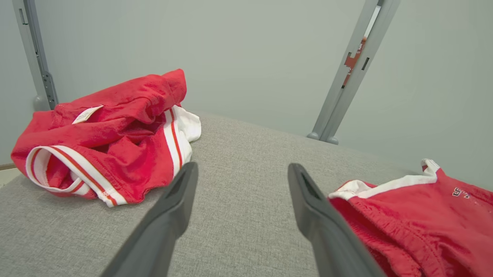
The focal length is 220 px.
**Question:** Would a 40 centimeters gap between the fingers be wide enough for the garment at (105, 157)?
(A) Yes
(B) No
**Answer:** (A)

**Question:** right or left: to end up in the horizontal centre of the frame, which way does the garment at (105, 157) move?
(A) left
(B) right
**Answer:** (B)

